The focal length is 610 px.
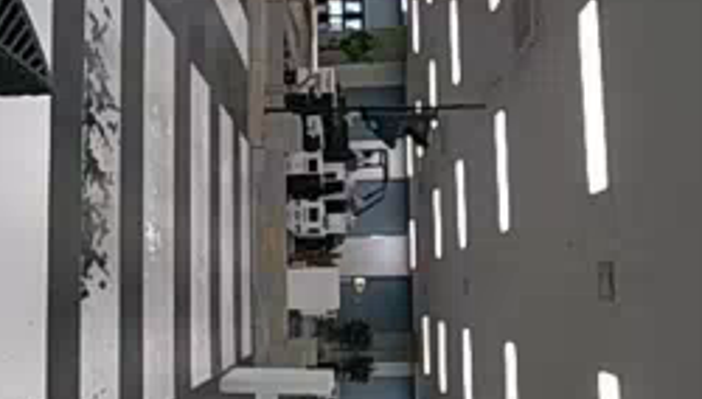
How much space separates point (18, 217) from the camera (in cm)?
56.7

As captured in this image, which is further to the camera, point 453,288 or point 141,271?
point 453,288

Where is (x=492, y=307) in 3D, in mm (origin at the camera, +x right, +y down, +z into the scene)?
(1588, 1246, 7140)

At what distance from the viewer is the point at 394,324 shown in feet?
41.672

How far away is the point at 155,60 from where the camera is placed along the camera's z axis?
11.155 ft

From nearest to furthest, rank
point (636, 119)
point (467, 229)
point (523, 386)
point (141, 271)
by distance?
point (141, 271) < point (636, 119) < point (523, 386) < point (467, 229)

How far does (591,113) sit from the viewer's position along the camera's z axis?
169.21 inches

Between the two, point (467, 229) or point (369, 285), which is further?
point (369, 285)

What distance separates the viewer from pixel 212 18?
4.918 m

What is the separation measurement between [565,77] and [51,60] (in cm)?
385.0

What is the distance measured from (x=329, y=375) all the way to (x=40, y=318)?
15.587 ft

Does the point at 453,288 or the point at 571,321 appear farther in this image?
the point at 453,288

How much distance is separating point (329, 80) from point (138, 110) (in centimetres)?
676.8

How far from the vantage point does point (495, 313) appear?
704.3 centimetres

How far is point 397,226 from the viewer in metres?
12.468

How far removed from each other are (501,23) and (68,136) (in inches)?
213.18

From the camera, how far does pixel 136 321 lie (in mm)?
2913

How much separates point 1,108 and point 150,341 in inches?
109.28

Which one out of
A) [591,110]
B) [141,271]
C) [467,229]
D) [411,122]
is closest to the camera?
[141,271]

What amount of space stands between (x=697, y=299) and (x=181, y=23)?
332.3 centimetres

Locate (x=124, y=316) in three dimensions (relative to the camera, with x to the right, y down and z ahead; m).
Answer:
(-1.070, 0.550, 2.746)

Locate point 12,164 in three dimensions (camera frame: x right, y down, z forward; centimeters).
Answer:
(-33.0, -3.5, 56.1)

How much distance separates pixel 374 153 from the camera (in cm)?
1205.0
